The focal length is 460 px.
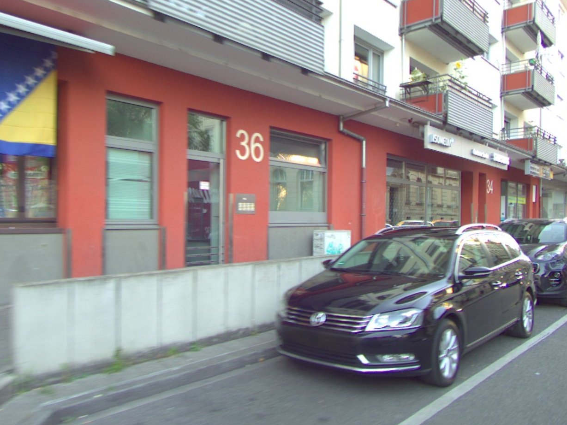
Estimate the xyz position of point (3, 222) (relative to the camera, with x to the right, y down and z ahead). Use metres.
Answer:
(-3.86, 0.13, 5.85)

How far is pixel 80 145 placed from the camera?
21.0 feet

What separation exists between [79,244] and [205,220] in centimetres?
416

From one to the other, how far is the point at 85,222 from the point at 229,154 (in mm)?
3331

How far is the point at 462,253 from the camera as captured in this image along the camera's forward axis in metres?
5.28

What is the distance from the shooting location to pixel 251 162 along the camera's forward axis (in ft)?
30.5

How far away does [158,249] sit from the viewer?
25.1ft

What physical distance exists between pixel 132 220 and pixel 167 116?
183cm

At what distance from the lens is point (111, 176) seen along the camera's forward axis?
701 centimetres

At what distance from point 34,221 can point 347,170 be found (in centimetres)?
798

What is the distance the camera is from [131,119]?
8427 millimetres

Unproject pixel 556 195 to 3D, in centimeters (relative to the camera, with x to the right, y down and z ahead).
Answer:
(1683, -99, 3160)

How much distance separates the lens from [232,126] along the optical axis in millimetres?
8901

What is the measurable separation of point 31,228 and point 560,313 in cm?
840

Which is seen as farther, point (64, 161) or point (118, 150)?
point (118, 150)

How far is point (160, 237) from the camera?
25.2ft

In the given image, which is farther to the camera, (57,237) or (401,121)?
(401,121)

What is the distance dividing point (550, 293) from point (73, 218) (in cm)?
821

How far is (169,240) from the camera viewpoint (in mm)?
7704

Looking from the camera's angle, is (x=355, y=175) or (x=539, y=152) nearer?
(x=355, y=175)

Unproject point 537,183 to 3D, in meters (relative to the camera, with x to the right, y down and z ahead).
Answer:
(13.48, -1.50, 27.02)

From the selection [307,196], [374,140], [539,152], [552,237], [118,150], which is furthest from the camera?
[539,152]

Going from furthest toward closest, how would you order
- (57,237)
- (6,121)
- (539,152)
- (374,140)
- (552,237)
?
(539,152) → (374,140) → (552,237) → (57,237) → (6,121)
